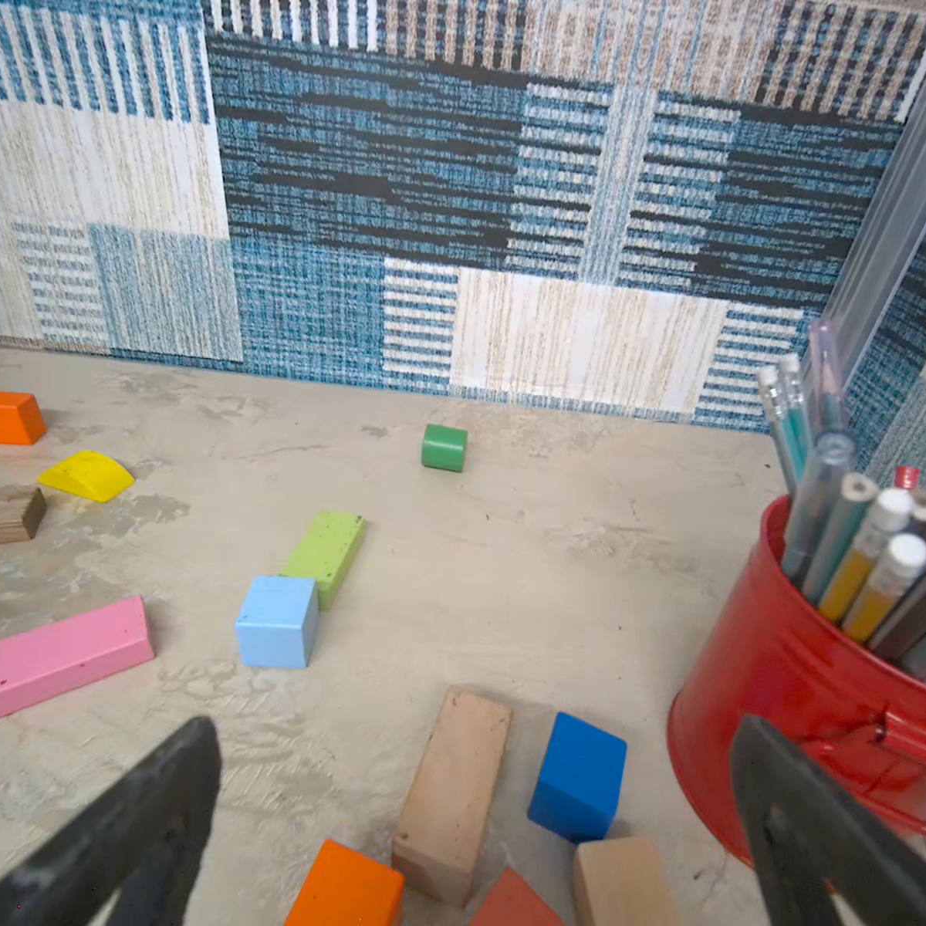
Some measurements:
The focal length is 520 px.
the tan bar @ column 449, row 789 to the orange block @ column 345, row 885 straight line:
4.3 centimeters
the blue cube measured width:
3.0 centimeters
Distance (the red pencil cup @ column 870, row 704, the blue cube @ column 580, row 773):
10.1 centimeters
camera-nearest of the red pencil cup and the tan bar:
the red pencil cup
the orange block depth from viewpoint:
16.6 centimeters
